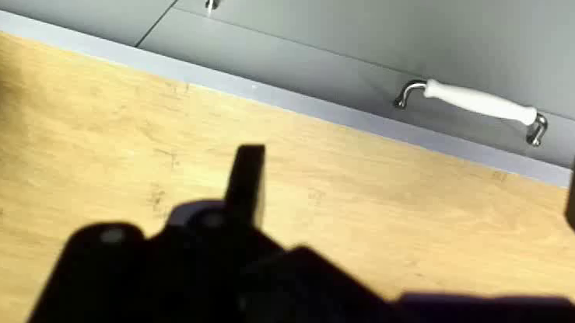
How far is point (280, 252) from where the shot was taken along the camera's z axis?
0.101 m

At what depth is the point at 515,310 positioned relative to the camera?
0.320 ft

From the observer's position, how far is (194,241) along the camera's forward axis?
0.112 meters

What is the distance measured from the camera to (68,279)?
9.9 cm

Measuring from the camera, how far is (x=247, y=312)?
0.100m

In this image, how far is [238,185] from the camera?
0.440 ft

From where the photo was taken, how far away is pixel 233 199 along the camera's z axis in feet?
0.421

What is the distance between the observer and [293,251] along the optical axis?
10.0 cm

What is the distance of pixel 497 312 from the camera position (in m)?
0.097
